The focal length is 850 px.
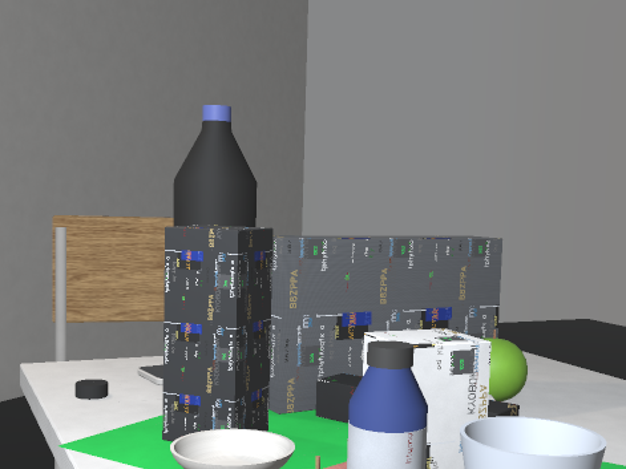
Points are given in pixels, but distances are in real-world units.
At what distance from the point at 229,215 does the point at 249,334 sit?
0.174m

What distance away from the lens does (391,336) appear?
61.8 centimetres

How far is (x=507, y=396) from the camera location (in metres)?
0.903

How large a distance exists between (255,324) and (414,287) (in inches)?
9.29

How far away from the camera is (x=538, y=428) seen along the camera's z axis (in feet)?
1.821

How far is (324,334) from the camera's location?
86.7 cm

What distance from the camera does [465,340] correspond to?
1.997 feet

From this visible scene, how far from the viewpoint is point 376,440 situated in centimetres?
52.1

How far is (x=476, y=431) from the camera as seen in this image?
0.546m

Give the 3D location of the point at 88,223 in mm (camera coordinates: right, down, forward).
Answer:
(-574, -26, 2188)

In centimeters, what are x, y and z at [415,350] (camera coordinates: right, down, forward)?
(7.1, 8.0, 58.3)

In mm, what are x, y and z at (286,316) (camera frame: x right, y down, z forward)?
(-26, 82, 843)

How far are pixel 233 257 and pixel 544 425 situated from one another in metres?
0.293

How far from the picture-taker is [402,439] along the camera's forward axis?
521 millimetres

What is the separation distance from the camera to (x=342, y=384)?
2.692 feet
